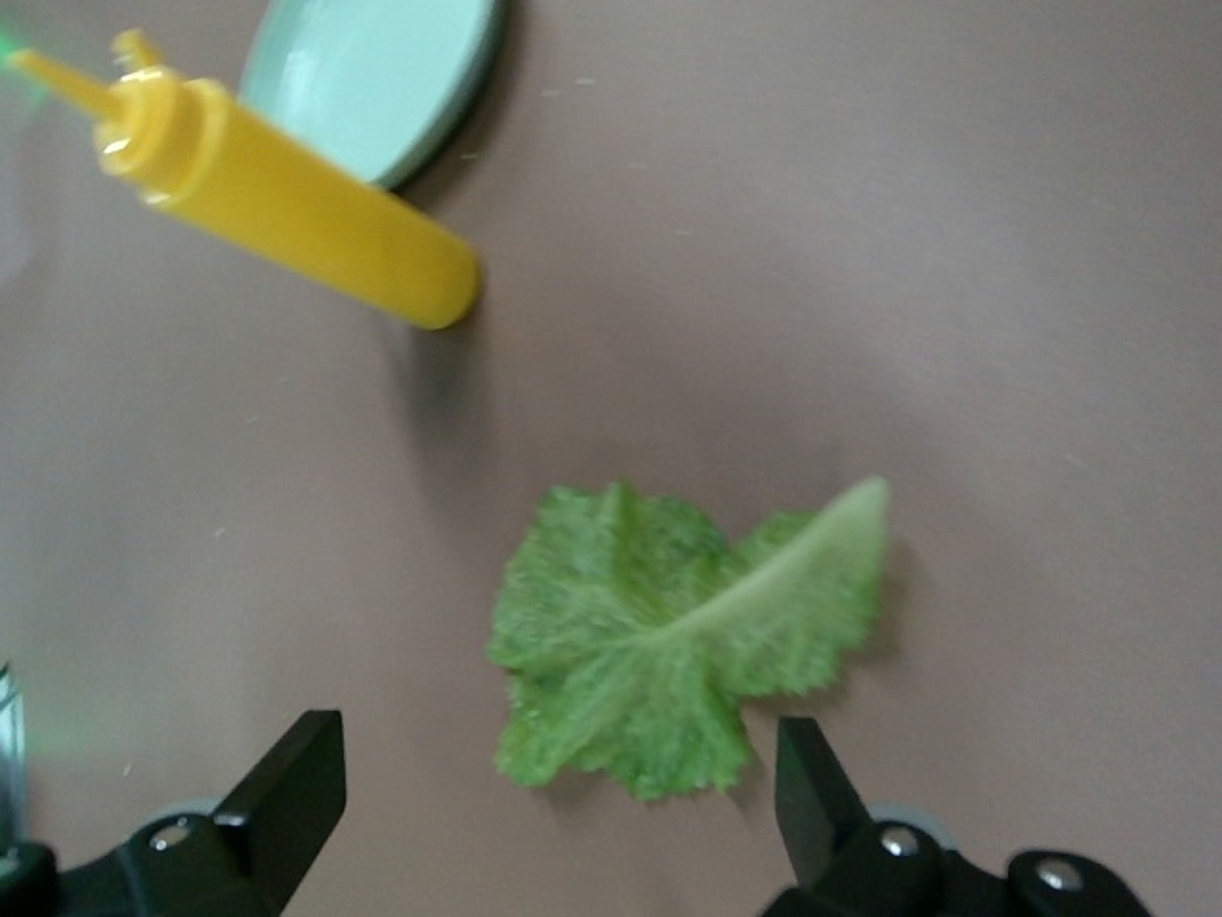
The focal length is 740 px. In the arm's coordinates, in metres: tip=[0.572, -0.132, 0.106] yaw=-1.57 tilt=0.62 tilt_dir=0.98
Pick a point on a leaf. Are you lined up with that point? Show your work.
Leaf: at (638, 625)
Where the gripper would land if it went straight down: (726, 693)
Error right in the image ≈ -0.028 m
Error up in the image ≈ 0.022 m
Image right, in the arm's axes = (cos(yaw), sin(yaw)) = (cos(-1.57), sin(-1.57)) = (0.001, -1.000)
Image up, in the arm's axes = (-sin(yaw), cos(yaw)) = (1.000, 0.001)
Move = error right · image right + error up · image up = -0.028 · (0.001, -1.000) + 0.022 · (1.000, 0.001) = (0.022, 0.028) m
New position = tip + move = (0.572, -0.132) + (0.022, 0.028) = (0.594, -0.104) m
Length of the move = √(0.022² + 0.028²) = 0.036 m
Lined up (within 0.02 m)? 0.036 ≥ 0.02, so no
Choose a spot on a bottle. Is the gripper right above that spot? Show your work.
Bottle: at (205, 161)
Where the gripper would land if it went straight down: (726, 693)
Error right in the image ≈ -0.129 m
Error up in the image ≈ 0.174 m
Image right, in the arm's axes = (cos(yaw), sin(yaw)) = (cos(-1.57), sin(-1.57)) = (0.001, -1.000)
Image up, in the arm's axes = (-sin(yaw), cos(yaw)) = (1.000, 0.001)
Move = error right · image right + error up · image up = -0.129 · (0.001, -1.000) + 0.174 · (1.000, 0.001) = (0.174, 0.129) m
New position = tip + move = (0.572, -0.132) + (0.174, 0.129) = (0.746, -0.003) m
Length of the move = √(0.174² + 0.129²) = 0.217 m
Lined up (within 0.02 m)? 0.217 ≥ 0.02, so no
